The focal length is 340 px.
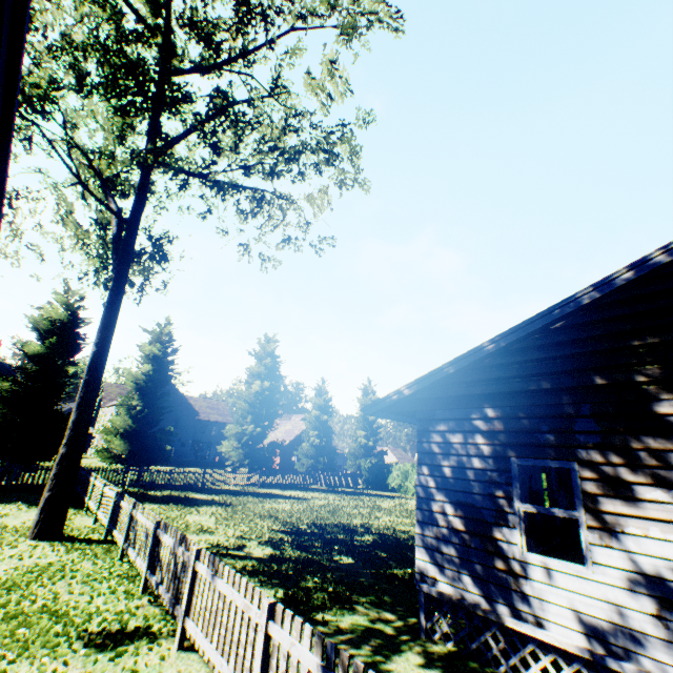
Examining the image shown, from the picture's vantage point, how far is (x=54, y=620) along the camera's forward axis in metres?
5.86

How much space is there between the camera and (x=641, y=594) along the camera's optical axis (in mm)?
4543

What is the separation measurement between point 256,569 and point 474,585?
19.6 ft

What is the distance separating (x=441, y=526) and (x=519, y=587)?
5.17 ft

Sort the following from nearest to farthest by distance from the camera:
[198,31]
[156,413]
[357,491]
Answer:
[198,31] → [156,413] → [357,491]

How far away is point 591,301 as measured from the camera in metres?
5.52

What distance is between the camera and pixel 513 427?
20.7 ft

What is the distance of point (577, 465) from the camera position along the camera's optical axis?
17.9ft

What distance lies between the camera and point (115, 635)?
554 centimetres

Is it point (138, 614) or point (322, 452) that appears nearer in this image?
point (138, 614)

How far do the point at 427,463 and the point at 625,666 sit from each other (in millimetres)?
3811

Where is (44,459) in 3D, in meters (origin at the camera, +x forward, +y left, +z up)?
(20.22, 17.53, -7.36)

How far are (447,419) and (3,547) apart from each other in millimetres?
12338

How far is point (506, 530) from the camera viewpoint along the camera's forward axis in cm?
593

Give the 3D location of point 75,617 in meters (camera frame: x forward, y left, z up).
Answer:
(6.01, 4.67, -5.03)

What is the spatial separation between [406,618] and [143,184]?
15693 mm

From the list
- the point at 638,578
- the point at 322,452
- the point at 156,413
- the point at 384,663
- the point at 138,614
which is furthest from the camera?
the point at 322,452

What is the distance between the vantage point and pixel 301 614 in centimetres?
697

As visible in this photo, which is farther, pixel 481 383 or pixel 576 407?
pixel 481 383

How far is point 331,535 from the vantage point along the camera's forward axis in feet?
44.2

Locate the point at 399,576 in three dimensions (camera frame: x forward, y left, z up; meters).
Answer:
(9.68, -1.80, -6.91)

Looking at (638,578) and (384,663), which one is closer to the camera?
(638,578)

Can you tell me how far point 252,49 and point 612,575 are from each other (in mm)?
17164
